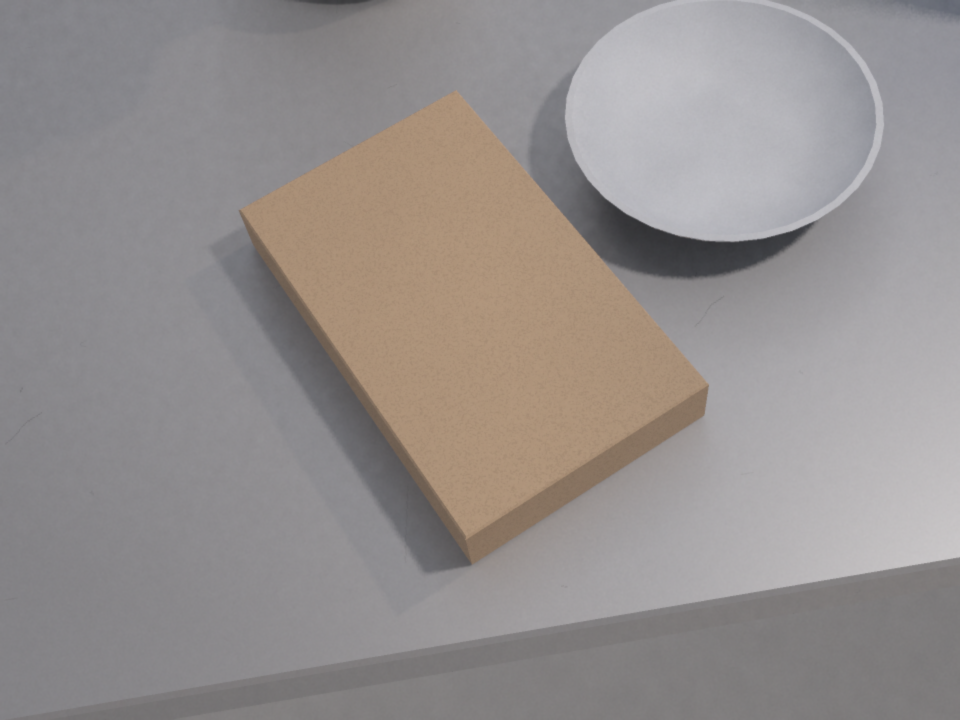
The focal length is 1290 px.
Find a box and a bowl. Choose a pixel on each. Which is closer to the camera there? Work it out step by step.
Box: pixel (473, 322), depth ≈ 49.8 cm
Bowl: pixel (724, 118), depth ≈ 56.5 cm
Depths: 49.8 < 56.5
Closer: box
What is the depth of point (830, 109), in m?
0.55
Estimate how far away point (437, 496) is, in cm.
46.4
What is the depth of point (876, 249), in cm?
53.0
